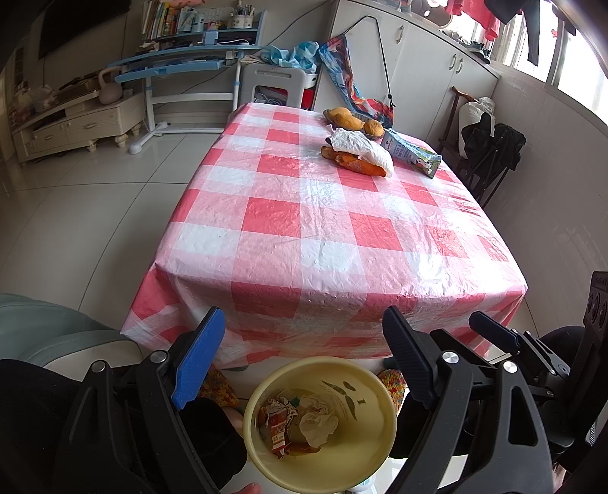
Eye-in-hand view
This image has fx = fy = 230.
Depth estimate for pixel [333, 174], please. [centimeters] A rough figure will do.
Estimated at 32 centimeters.

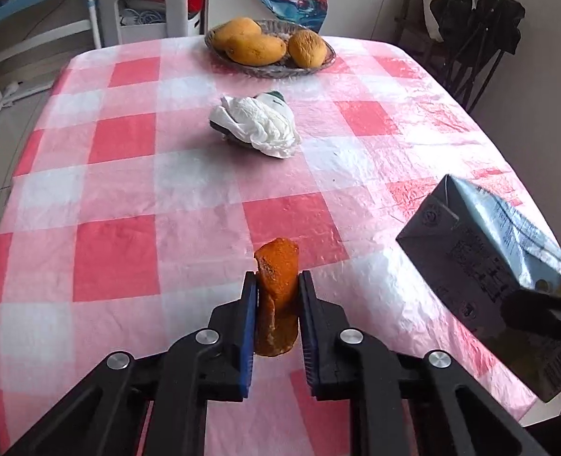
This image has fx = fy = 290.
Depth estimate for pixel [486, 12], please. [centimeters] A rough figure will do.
Estimated at 60 centimeters.

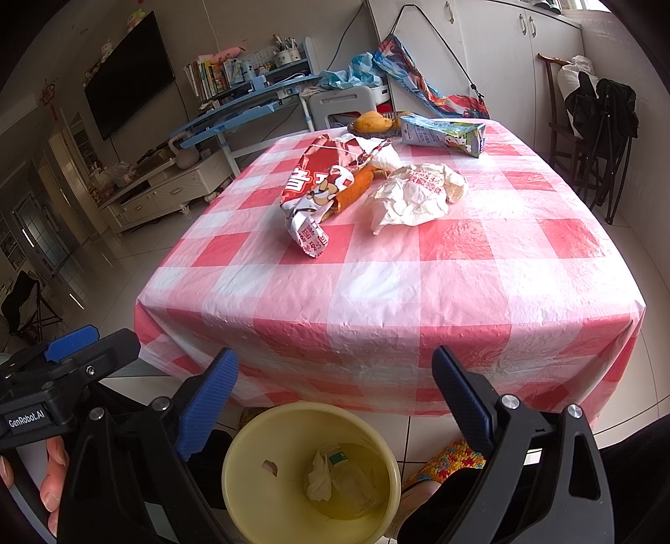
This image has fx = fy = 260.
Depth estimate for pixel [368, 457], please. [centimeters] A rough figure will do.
Estimated at 39 centimeters.

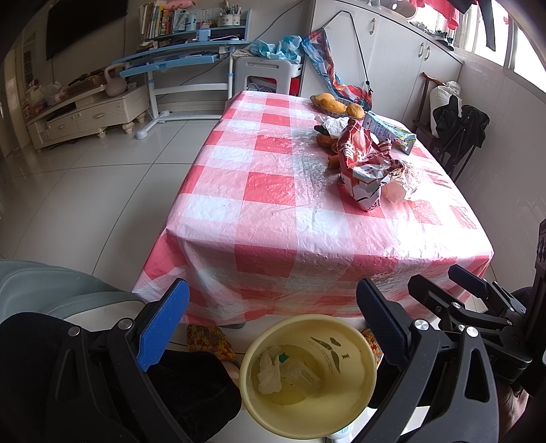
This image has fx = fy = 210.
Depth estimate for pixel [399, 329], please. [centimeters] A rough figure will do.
Estimated at 7 centimeters.

